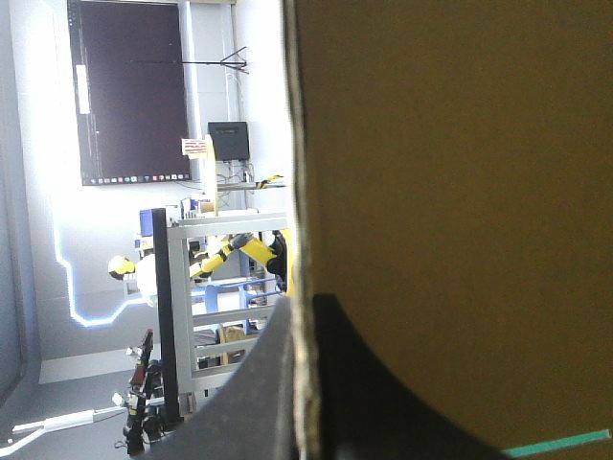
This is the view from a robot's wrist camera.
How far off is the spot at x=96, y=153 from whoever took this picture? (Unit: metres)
6.222 metres
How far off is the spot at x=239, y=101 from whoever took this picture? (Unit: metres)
6.829 metres
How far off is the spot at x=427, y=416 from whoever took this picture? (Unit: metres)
0.068 metres
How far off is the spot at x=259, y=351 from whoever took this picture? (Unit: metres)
0.089 metres
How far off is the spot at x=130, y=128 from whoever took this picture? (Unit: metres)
6.311 metres
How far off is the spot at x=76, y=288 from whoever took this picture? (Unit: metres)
6.307 metres
